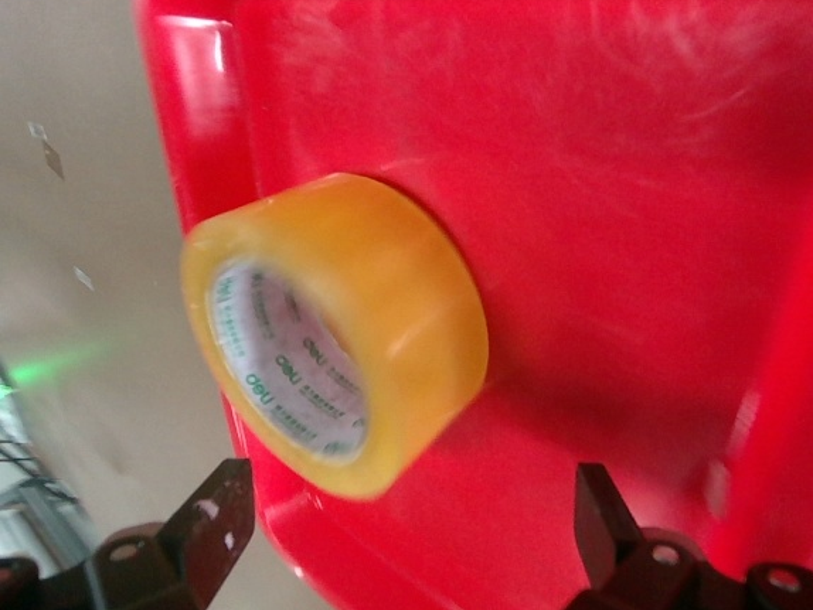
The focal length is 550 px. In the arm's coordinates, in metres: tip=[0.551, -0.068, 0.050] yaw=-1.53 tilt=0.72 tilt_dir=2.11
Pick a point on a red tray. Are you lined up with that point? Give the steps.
Red tray: pixel (646, 125)
Spot straight below the gripper: (512, 388)
Error right in the picture ≈ 0.037 m
Error up in the picture ≈ 0.099 m
Picture right, in the arm's axes = (cos(yaw), sin(yaw)) = (cos(-1.53), sin(-1.53)) = (0.041, -0.999)
Picture up, in the arm's axes = (-sin(yaw), cos(yaw)) = (0.999, 0.041)
Move = error right · picture right + error up · picture up = 0.037 · (0.041, -0.999) + 0.099 · (0.999, 0.041) = (0.100, -0.033) m
Target = tip + move = (0.551, -0.068) + (0.100, -0.033) = (0.651, -0.101) m
Distance to move = √(0.100² + (-0.033)²) = 0.105 m
Lined up (within 0.02 m)? 0.105 ≥ 0.02, so no
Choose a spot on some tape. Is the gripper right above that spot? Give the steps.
Tape: pixel (334, 305)
Spot straight below the gripper: (512, 388)
Error right in the picture ≈ -0.032 m
Error up in the picture ≈ 0.047 m
Picture right, in the arm's axes = (cos(yaw), sin(yaw)) = (cos(-1.53), sin(-1.53)) = (0.041, -0.999)
Picture up, in the arm's axes = (-sin(yaw), cos(yaw)) = (0.999, 0.041)
Move = error right · picture right + error up · picture up = -0.032 · (0.041, -0.999) + 0.047 · (0.999, 0.041) = (0.046, 0.034) m
Target = tip + move = (0.551, -0.068) + (0.046, 0.034) = (0.597, -0.034) m
Distance to move = √(0.046² + 0.034²) = 0.057 m
Lined up (within 0.02 m)? 0.057 ≥ 0.02, so no
